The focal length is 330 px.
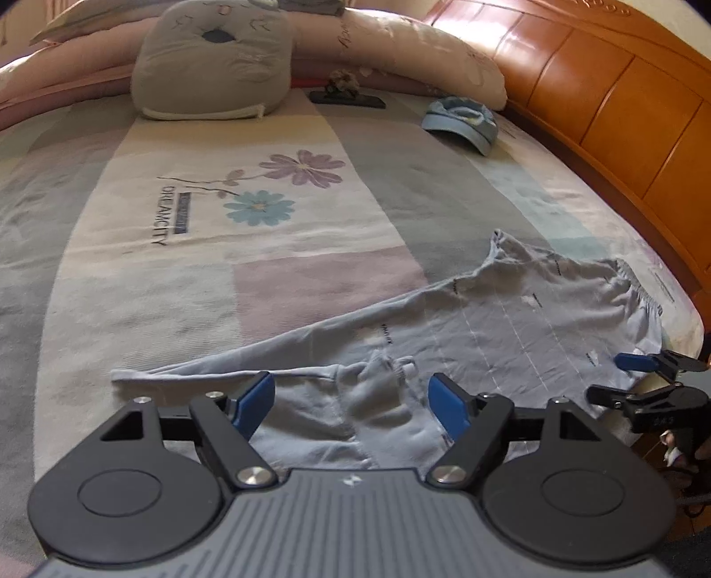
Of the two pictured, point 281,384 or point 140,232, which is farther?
point 140,232

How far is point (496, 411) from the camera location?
8.9 cm

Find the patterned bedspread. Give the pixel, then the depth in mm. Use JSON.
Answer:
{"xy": [200, 267], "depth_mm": 260}

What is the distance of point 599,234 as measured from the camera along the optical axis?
49.3 cm

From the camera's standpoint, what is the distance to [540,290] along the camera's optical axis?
33.0cm

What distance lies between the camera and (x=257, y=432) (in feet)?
0.581

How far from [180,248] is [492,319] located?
290 mm

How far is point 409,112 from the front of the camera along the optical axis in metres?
0.652

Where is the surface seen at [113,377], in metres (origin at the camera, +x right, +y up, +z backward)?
(-0.150, -0.048, -0.165)

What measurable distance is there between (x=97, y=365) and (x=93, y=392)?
0.83 inches

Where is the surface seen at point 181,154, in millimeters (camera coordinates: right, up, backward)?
(-231, 198, -374)

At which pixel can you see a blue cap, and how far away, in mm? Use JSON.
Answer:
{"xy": [462, 122], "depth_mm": 583}

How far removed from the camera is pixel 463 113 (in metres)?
0.622

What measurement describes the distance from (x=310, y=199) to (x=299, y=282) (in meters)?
0.129

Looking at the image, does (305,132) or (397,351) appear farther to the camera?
(305,132)

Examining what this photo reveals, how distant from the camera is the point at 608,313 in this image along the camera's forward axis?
0.337 metres

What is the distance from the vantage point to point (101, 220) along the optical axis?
0.267 meters

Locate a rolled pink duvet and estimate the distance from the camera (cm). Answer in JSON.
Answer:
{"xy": [422, 45], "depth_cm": 68.8}

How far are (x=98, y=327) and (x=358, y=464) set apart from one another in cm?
21.1

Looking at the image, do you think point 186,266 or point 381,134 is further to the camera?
point 381,134

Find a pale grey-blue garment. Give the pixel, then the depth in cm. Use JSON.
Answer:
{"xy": [511, 320], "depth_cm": 28.9}

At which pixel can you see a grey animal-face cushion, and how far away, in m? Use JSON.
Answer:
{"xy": [213, 62], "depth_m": 0.426}
